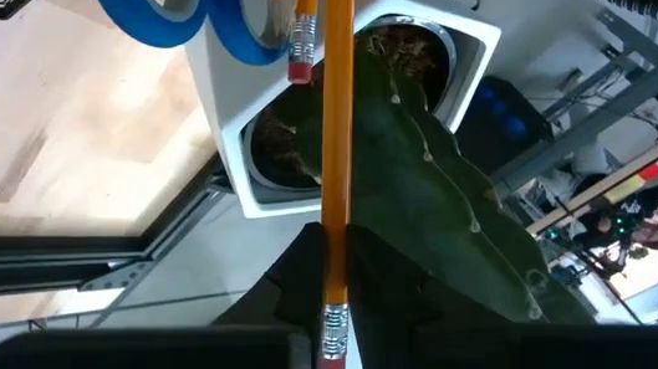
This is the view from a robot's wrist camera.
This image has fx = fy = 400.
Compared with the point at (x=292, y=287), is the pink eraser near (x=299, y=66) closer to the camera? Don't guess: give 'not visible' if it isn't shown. no
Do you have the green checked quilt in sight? no
